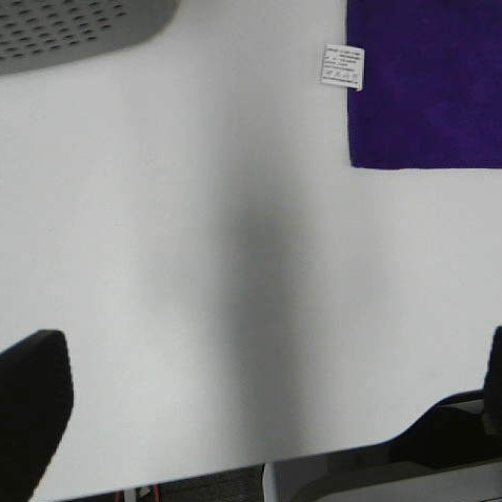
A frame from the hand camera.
Teleop here, how wide is the tag so I can set the jaws? Measure in cm. Return JSON.
Answer: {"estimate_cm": 2.8}
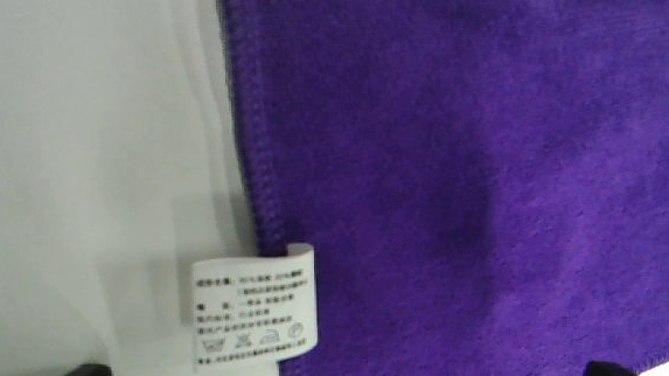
Teleop here, how wide is the care tag so I can set the jaws? Measure in cm. Return JSON.
Answer: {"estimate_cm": 2.7}
